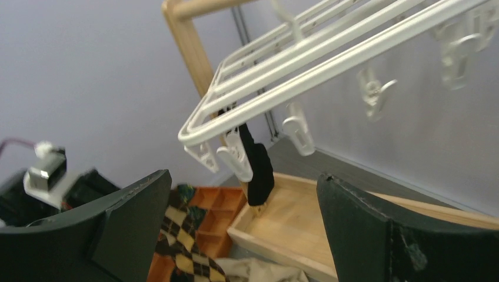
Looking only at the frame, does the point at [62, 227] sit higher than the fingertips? no
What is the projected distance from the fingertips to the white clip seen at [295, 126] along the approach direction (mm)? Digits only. 101
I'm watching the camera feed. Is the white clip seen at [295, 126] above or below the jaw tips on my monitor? above
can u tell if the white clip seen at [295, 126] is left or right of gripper right
